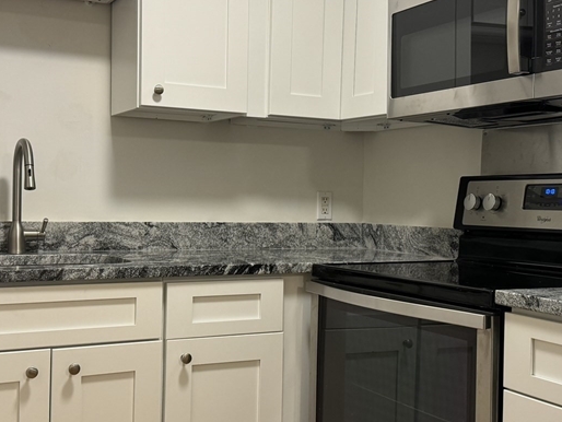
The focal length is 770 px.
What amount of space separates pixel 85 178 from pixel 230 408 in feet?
2.98

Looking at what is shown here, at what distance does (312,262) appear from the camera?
2.28 metres

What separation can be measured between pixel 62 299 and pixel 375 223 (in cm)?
140

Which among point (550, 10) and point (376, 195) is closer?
point (550, 10)

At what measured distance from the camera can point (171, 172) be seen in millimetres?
2688

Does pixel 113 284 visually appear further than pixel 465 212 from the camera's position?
No

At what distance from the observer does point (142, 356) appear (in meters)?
2.05

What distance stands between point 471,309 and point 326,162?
4.67ft

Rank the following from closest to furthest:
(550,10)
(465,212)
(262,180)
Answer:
(550,10) < (465,212) < (262,180)

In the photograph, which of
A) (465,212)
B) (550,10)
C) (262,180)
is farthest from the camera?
(262,180)

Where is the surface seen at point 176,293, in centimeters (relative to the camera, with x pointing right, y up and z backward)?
(-29, -23, -210)

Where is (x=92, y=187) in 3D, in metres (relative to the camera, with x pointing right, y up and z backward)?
(-0.63, 0.08, -2.55)

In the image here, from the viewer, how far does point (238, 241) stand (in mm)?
2796

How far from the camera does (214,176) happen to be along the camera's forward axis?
2.78m

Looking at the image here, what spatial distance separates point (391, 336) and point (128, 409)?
73 centimetres

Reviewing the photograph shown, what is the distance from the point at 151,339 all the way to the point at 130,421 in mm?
223

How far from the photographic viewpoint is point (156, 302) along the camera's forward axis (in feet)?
6.77

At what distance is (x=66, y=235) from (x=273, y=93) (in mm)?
829

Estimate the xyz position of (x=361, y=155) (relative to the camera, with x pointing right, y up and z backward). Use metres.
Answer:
(0.32, 0.22, -3.09)

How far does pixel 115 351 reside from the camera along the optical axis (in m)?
2.01

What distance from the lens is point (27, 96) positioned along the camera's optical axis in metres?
2.45

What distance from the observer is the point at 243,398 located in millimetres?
2206

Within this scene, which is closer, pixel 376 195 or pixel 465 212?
pixel 465 212
